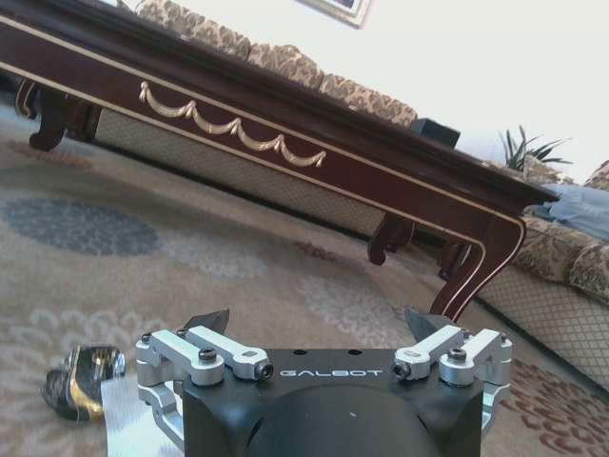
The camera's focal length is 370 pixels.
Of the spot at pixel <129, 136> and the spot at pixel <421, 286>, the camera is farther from the spot at pixel <129, 136>.
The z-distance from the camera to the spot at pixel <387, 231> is 1.73 meters.
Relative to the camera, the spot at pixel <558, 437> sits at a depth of 0.80 meters.
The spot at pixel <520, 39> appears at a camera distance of 2.91 meters.
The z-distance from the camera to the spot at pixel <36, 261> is 0.71 meters.
